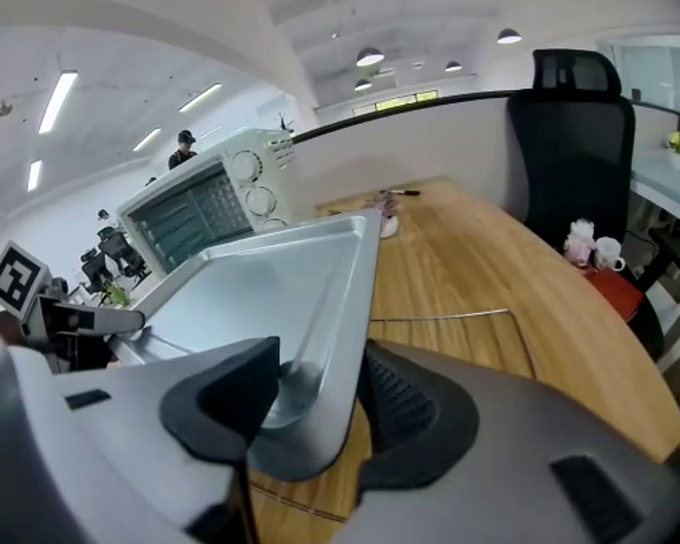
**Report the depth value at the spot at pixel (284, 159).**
That's 34.3cm.

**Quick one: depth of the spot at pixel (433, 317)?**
That's 23.8cm.

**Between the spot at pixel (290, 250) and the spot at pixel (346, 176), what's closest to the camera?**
Going with the spot at pixel (290, 250).

